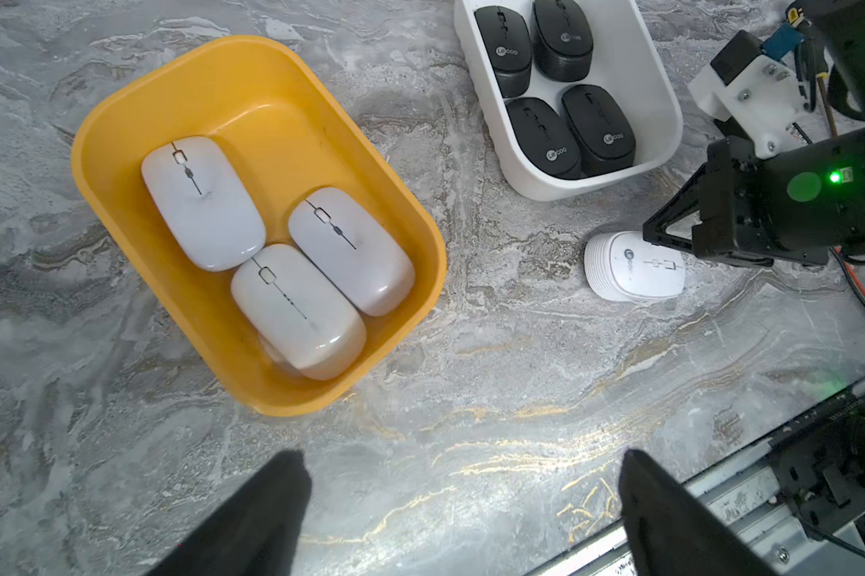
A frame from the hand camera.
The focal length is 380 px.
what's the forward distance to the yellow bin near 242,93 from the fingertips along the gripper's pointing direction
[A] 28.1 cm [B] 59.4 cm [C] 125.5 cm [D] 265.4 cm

A

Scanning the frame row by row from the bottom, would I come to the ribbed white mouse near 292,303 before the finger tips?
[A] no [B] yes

A

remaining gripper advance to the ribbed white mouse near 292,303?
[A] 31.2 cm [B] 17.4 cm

B

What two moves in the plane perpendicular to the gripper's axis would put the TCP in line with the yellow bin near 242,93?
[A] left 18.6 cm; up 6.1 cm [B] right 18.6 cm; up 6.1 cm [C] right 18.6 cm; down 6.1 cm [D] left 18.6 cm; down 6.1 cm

A

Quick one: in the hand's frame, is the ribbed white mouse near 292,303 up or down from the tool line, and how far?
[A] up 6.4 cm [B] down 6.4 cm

B

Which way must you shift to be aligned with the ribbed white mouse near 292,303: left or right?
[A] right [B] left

B

